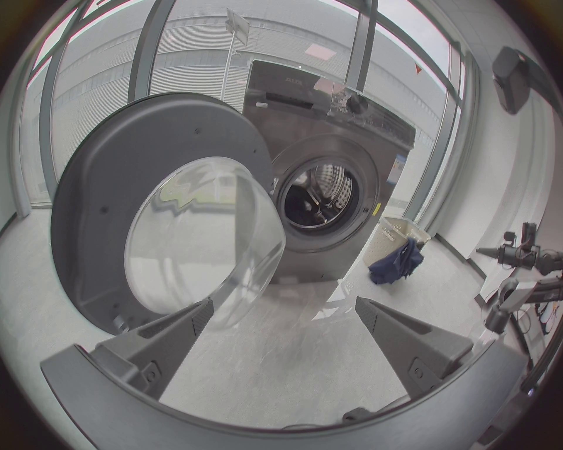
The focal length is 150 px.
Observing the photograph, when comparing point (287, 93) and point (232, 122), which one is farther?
point (287, 93)

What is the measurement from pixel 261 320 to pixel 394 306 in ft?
2.515

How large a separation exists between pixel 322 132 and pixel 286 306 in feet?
2.267

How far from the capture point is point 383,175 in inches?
18.57

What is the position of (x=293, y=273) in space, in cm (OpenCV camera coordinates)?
(5.9, 22.9, 69.2)

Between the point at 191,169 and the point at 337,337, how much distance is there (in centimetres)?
76.2

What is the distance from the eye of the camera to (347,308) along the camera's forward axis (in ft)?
2.216

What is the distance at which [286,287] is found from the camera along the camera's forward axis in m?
0.736

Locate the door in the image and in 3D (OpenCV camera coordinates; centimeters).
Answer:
(159, 199), at (-13.6, -2.8, 14.1)

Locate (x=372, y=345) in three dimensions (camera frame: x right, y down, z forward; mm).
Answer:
(414, 551, 507)

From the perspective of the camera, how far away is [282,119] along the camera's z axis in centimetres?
33.6

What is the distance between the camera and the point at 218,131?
0.171m

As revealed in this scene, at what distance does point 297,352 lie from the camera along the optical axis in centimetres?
47.8

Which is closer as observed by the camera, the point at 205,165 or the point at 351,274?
the point at 205,165

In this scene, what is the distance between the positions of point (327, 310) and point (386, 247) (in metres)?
0.531

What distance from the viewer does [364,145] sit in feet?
1.324

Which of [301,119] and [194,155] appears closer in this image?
[194,155]

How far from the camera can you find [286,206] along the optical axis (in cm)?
54.7
